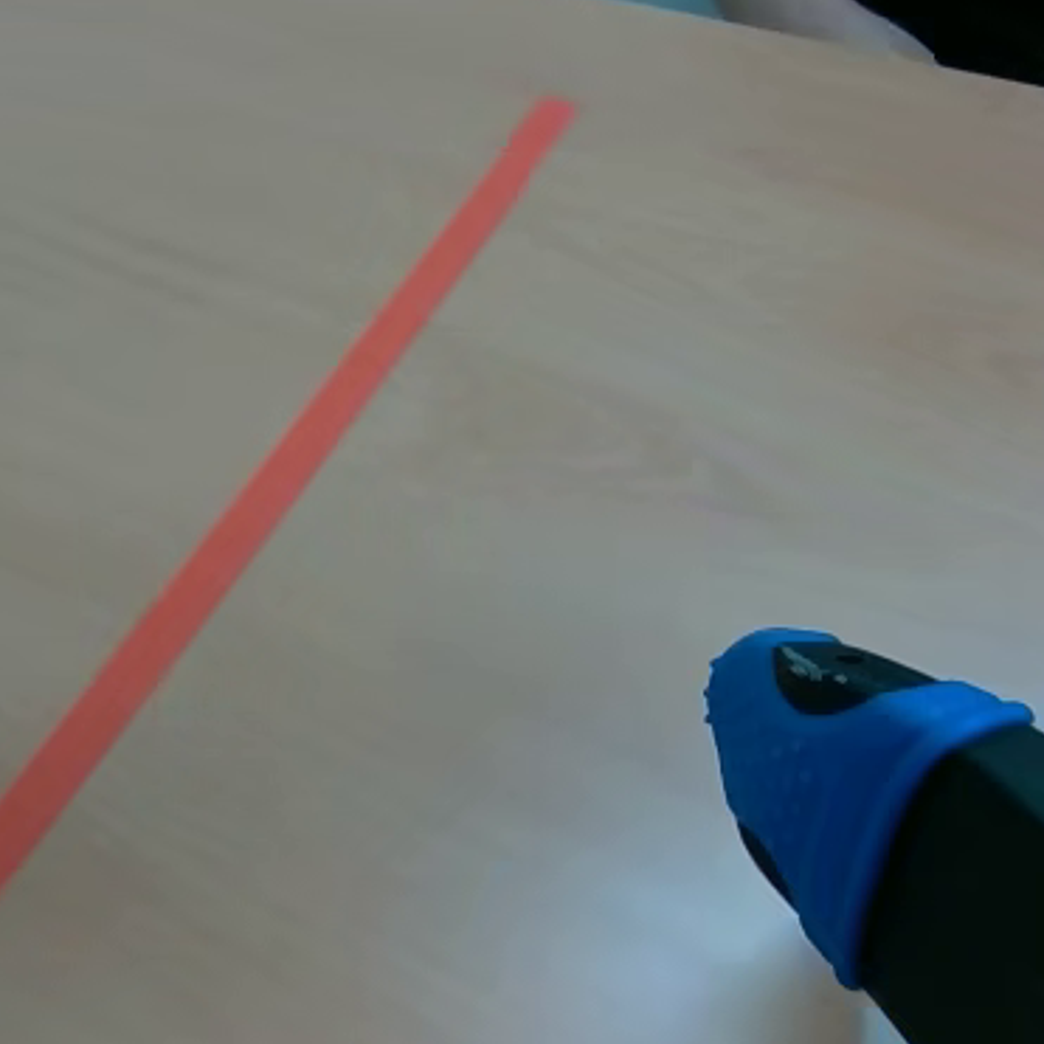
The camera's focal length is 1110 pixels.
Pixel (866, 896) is 0.224 metres above the tabletop.
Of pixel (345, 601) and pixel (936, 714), pixel (936, 714) is higher.
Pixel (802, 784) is 0.224 metres above the tabletop.
